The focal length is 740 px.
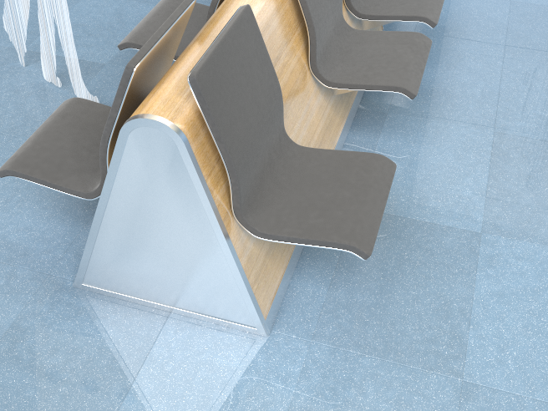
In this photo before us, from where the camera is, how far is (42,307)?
99.9 inches

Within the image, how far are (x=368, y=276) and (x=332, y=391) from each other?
54cm

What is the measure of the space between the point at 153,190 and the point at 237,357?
0.62 m

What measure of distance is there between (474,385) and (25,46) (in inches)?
106

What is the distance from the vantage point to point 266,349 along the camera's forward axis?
2436mm

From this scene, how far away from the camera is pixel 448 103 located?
366 cm

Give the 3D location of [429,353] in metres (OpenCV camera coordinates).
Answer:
(0.51, 0.49, 2.45)

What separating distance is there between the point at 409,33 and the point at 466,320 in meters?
1.36

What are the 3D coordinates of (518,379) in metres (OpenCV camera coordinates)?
(0.77, 0.55, 2.39)

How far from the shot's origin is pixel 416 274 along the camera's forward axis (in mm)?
2737

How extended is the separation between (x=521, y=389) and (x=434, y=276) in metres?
0.53

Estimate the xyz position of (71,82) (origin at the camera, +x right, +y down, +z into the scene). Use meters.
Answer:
(-0.97, -0.59, 3.50)

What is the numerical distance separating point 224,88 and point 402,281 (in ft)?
3.35

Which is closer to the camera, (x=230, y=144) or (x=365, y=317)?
(x=230, y=144)

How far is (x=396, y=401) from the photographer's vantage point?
230 cm

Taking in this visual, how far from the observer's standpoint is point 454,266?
9.10 feet

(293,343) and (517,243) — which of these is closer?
(293,343)

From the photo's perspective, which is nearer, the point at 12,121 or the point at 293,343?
the point at 293,343

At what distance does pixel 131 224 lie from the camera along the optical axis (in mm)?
2337

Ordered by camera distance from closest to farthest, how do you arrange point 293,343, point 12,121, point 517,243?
1. point 293,343
2. point 517,243
3. point 12,121

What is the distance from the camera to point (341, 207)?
2.38 m

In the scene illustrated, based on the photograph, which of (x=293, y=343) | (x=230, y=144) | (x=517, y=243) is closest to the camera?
(x=230, y=144)

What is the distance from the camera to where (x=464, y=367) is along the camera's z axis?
2.42 metres
